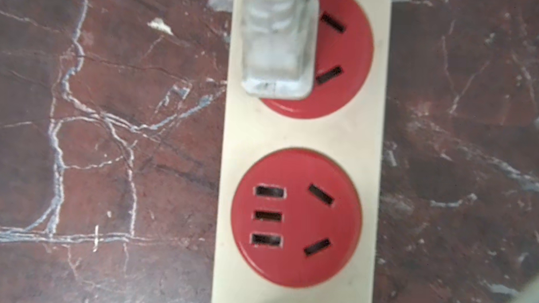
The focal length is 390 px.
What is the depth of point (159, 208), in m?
0.15
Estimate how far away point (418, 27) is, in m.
0.14
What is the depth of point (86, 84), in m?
0.15
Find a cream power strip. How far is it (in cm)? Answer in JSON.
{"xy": [300, 150], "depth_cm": 11.1}
